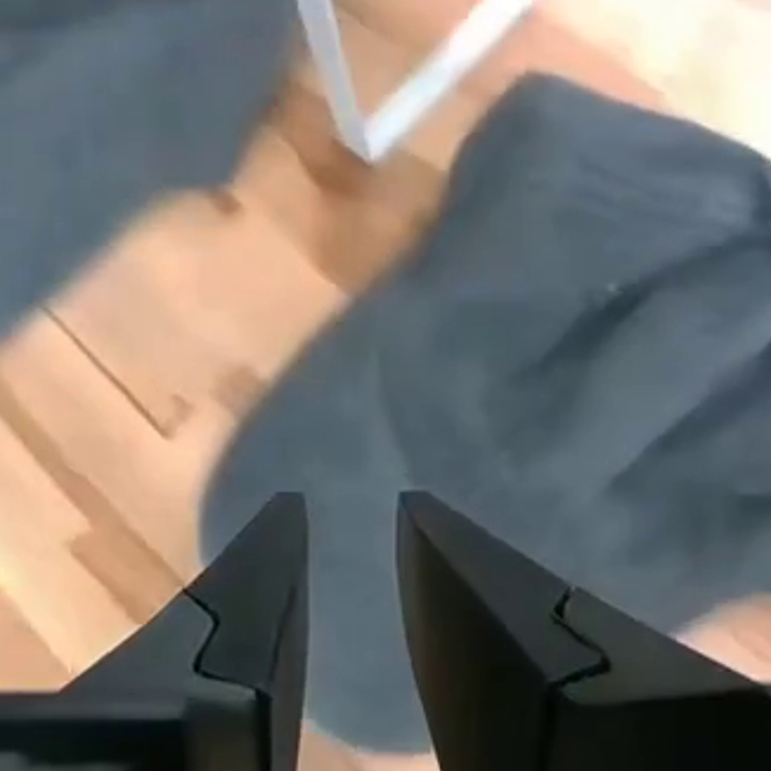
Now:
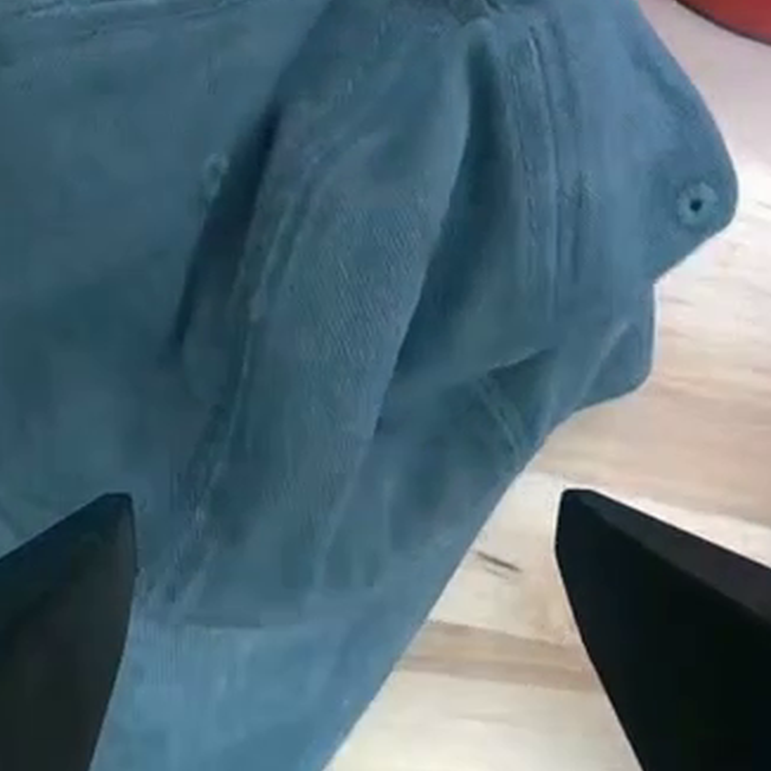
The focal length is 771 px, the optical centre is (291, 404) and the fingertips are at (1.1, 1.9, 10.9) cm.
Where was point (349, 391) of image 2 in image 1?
[625, 427]
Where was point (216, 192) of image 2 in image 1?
[601, 304]
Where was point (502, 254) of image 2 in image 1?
[763, 408]
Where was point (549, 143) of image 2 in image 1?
out of view
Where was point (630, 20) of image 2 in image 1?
out of view
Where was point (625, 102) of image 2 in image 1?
out of view
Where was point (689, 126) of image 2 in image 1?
out of view
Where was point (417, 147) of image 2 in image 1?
[737, 326]
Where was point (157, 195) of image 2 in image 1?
[567, 283]
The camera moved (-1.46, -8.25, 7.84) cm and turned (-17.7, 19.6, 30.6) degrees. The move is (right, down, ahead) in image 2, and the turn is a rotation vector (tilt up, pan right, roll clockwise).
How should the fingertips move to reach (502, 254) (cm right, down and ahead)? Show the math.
Same point in image 1: (763, 408)
Lens distortion: small
With the camera's turn undone = (763, 408) rotated by (17.7, -19.6, -30.6) degrees = (367, 17)
Parallax in y = 17 − 254 = -237 px
Pixels from centre = 17 − 404 = -387 px
Depth = (focal length × move down − pixels from centre × move ahead) ÷ parallax = (771 × (-8.25) − (-387) × 7.84) ÷ (-237) = (-6360.75 − (-3034.08)) ÷ (-237) = -3326.67 ÷ (-237) = 14.0 cm
Right of the camera = (x − centre x) × depth ÷ focal length = (502 − 291) × 14.0 ÷ 771 = 3.8 cm
Down from the camera = (y − centre y) × depth ÷ focal length = (254 − 404) × 14.0 ÷ 771 = -2.7 cm
Offset = (right, down, depth) − fingertips = (3.8, -2.7, 14.0) − (1.1, 1.9, 10.9) = (2.7, -4.6, 3.1) cm
Is that point where the fingertips would close? no
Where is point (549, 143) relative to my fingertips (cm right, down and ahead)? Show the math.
Same point in image 1: out of view, so can't triangulate
Depth ≈ 13.8 cm
Right of the camera = (x − centre x) × depth ÷ focal length = (549 − 291) × 13.8 ÷ 771 = 4.6 cm
Down from the camera = (y − centre y) × depth ÷ focal length = (143 − 404) × 13.8 ÷ 771 = -4.7 cm
Offset = (right, down, depth) − fingertips = (4.6, -4.7, 13.8) − (1.1, 1.9, 10.9) = (3.5, -6.6, 2.9) cm
Is that point where the fingertips would close? no
